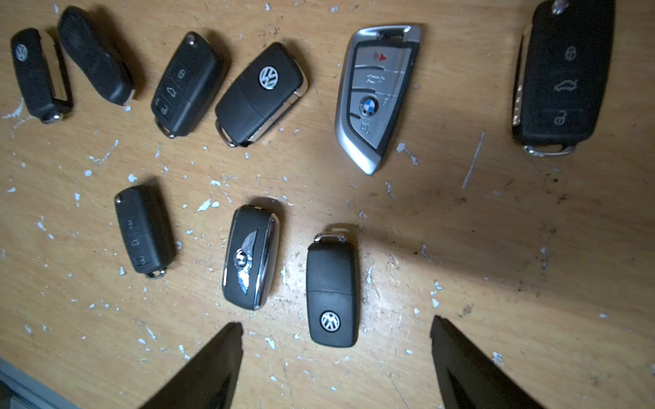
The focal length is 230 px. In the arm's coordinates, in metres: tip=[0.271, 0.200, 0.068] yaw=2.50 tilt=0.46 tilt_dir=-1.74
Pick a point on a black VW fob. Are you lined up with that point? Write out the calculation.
Black VW fob: at (331, 293)
Spot straight below the gripper: (348, 288)
Gap right in the picture ≈ -0.011 m
Gap up in the picture ≈ -0.004 m
Picture right, in the arm's axes = (cos(yaw), sin(yaw)) = (cos(2.50), sin(2.50)) = (-0.801, 0.598)
Picture up, in the arm's axes = (-sin(yaw), cos(yaw)) = (-0.598, -0.801)
Move = gap right · picture right + gap up · picture up = -0.011 · (-0.801, 0.598) + (-0.004) · (-0.598, -0.801) = (0.011, -0.003) m
New position = tip + move = (0.271, 0.200) + (0.011, -0.003) = (0.282, 0.197) m
Distance to move = √(0.011² + (-0.003)²) = 0.011 m
Lined up (within 0.02 m)? 0.011 < 0.02, so yes
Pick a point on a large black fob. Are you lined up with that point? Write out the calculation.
Large black fob: at (563, 74)
Spot straight below the gripper: (348, 288)
Gap right in the picture ≈ 0.101 m
Gap up in the picture ≈ 0.108 m
Picture right, in the arm's axes = (cos(yaw), sin(yaw)) = (cos(2.50), sin(2.50)) = (-0.801, 0.598)
Picture up, in the arm's axes = (-sin(yaw), cos(yaw)) = (-0.598, -0.801)
Move = gap right · picture right + gap up · picture up = 0.101 · (-0.801, 0.598) + 0.108 · (-0.598, -0.801) = (-0.145, -0.026) m
New position = tip + move = (0.271, 0.200) + (-0.145, -0.026) = (0.126, 0.174) m
Distance to move = √((-0.145)² + (-0.026)²) = 0.147 m
Lined up (within 0.02 m)? 0.147 ≥ 0.02, so no
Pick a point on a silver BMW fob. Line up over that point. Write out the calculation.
Silver BMW fob: at (375, 95)
Spot straight below the gripper: (348, 288)
Gap right in the picture ≈ 0.014 m
Gap up in the picture ≈ 0.105 m
Picture right, in the arm's axes = (cos(yaw), sin(yaw)) = (cos(2.50), sin(2.50)) = (-0.801, 0.598)
Picture up, in the arm's axes = (-sin(yaw), cos(yaw)) = (-0.598, -0.801)
Move = gap right · picture right + gap up · picture up = 0.014 · (-0.801, 0.598) + 0.105 · (-0.598, -0.801) = (-0.074, -0.076) m
New position = tip + move = (0.271, 0.200) + (-0.074, -0.076) = (0.197, 0.124) m
Distance to move = √((-0.074)² + (-0.076)²) = 0.106 m
Lined up to begin with (within 0.02 m)? 0.106 ≥ 0.02, so no
